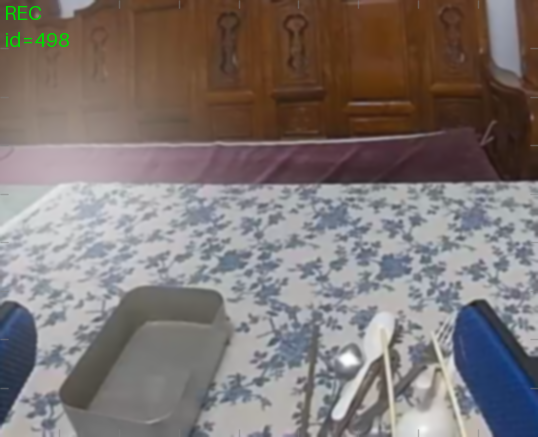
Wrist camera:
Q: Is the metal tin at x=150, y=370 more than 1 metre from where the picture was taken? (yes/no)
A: no
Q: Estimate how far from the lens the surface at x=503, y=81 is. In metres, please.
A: 1.112 metres
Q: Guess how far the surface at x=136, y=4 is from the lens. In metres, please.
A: 1.604 metres
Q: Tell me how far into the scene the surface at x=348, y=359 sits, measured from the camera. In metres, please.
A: 0.512 metres
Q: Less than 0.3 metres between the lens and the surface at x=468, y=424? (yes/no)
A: no
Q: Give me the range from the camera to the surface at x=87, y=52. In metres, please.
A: 1.688 metres
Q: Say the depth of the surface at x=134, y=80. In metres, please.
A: 1.666 metres
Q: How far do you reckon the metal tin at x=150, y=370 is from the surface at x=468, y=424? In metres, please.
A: 0.337 metres
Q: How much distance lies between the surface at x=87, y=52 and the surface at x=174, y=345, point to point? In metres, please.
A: 1.443 metres
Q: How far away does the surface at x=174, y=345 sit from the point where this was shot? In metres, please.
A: 0.577 metres
